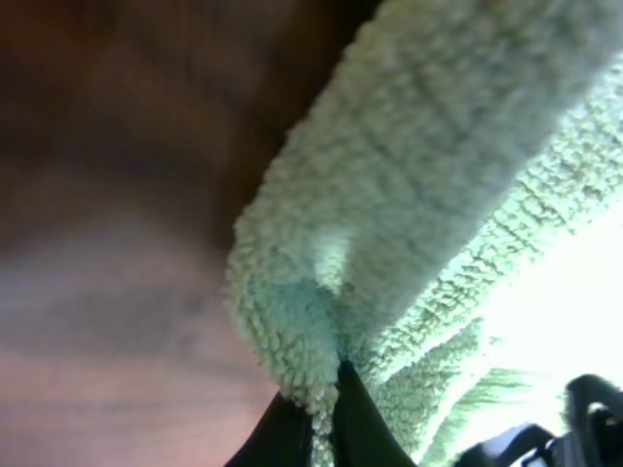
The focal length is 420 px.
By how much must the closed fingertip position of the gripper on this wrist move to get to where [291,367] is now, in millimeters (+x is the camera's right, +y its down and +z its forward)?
(-4, -9, -17)

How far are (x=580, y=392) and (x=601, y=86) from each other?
0.214m

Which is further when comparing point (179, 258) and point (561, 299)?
point (561, 299)

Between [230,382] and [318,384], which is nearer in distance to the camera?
[318,384]

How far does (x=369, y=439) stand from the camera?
61 mm

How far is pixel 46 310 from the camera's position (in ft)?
0.210

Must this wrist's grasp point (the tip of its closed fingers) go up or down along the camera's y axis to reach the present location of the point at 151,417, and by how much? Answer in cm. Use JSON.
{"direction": "down", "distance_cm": 1.8}

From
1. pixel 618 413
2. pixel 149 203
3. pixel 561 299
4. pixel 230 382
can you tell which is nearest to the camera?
pixel 149 203

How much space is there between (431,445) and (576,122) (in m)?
0.147

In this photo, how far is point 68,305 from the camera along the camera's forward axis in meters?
0.065

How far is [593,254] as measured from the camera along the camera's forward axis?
133 mm

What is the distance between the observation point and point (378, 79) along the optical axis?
6.1 centimetres

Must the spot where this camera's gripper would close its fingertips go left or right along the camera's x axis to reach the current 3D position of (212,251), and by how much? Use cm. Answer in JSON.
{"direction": "left", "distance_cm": 1.7}

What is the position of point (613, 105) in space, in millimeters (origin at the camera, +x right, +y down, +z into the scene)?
(65, -28, 89)

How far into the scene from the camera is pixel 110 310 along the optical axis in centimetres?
7.1

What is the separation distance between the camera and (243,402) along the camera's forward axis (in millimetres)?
142

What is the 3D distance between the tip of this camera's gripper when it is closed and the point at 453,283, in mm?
42

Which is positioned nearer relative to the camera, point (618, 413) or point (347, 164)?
point (347, 164)

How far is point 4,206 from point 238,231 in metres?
0.030

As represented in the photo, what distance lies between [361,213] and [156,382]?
65mm

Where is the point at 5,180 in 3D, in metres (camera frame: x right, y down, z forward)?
(-0.032, -0.006, 0.045)

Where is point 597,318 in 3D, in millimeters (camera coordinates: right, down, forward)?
(120, 36, 174)

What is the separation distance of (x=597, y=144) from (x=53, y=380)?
127 mm

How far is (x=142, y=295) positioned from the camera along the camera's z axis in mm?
71

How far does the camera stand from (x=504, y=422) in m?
0.205

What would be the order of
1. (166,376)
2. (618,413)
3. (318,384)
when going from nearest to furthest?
(318,384) < (166,376) < (618,413)

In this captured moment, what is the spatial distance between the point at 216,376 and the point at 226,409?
33 mm
